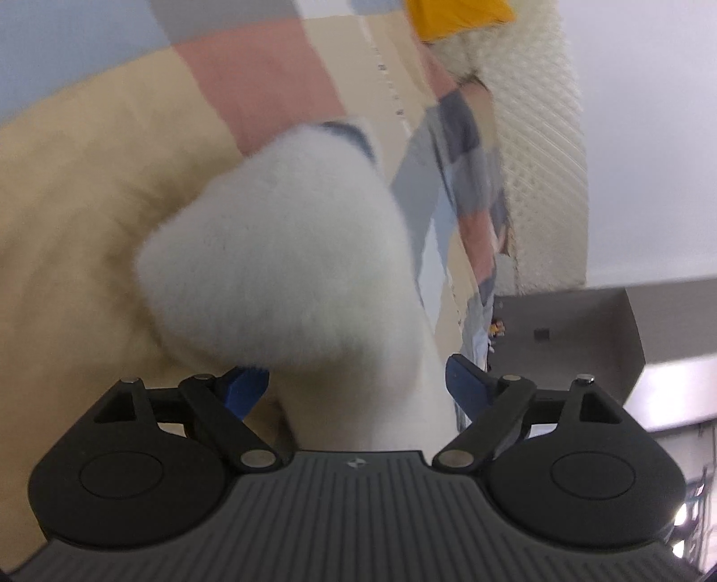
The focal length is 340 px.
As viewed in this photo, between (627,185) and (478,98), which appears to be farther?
(627,185)

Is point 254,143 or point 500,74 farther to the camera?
point 500,74

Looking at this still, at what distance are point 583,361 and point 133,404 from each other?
6.307ft

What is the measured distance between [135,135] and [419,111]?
62.5 centimetres

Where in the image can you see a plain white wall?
(650, 134)

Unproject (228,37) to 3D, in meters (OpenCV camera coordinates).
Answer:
(-0.095, -0.181, 0.186)

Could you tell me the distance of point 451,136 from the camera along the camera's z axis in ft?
2.512

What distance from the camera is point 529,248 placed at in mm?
1293

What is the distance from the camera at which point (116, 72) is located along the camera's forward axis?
0.375ft

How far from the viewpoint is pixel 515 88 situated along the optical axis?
0.900 m

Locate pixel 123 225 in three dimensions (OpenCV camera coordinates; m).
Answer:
(-0.112, -0.028, 0.131)

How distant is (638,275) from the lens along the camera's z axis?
1.263 metres

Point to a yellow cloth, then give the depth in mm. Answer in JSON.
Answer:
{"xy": [457, 18], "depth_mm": 704}

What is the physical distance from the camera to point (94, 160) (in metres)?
0.113

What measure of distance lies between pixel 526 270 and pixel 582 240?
0.974 ft

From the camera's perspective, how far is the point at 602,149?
3.235 ft

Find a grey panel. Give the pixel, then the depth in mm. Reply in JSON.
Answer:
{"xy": [564, 331], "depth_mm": 1582}

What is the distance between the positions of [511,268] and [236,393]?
1463mm

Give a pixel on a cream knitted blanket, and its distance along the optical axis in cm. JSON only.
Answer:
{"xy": [537, 147], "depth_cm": 101.6}

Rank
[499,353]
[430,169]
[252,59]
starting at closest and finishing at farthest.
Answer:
[252,59]
[430,169]
[499,353]

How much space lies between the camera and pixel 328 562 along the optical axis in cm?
3.7

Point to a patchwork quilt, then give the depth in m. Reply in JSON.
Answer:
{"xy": [112, 188], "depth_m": 0.124}
